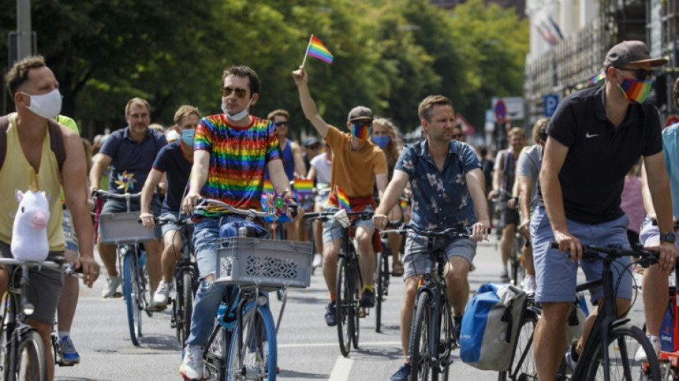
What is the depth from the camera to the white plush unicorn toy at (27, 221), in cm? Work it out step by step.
Edge pixels: (31, 169), (29, 261)
Physical span across the line of sight ≈ 38.4 cm
Span in pixels = √((31 - 29)² + (261 - 169)²) = 92 px
Focal length ≈ 2750 px
Depth = focal length · physical span / span in pixels = 2750 · 38.4 / 92 = 1147.8 cm
